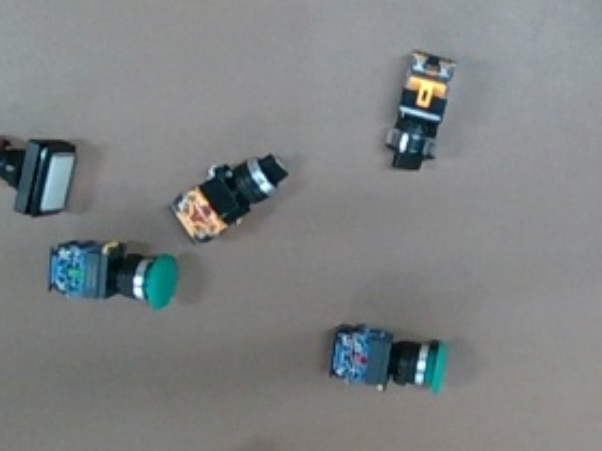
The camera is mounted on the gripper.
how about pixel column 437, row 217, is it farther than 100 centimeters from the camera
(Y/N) N
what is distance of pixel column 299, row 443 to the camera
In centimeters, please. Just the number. 62.3
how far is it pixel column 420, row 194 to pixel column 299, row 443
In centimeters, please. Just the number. 20.8
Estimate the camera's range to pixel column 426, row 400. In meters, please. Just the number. 0.602
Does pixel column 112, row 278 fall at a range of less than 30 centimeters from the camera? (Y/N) N
